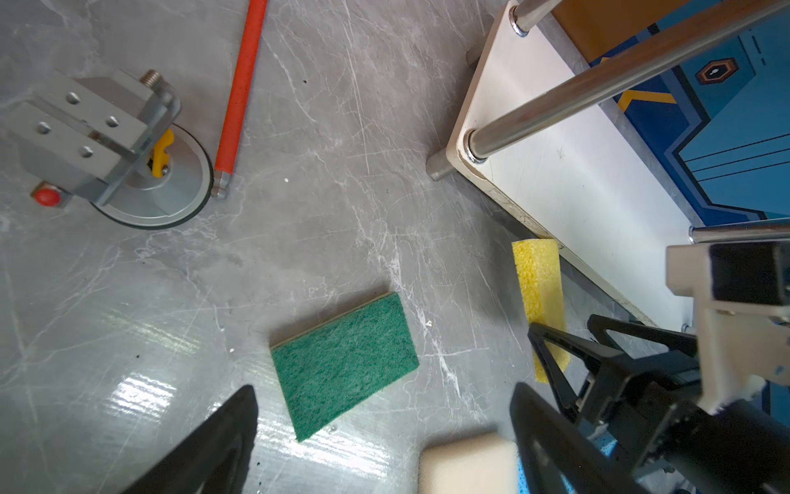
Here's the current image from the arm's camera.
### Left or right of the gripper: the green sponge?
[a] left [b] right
a

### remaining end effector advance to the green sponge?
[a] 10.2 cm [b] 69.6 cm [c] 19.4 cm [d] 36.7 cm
a

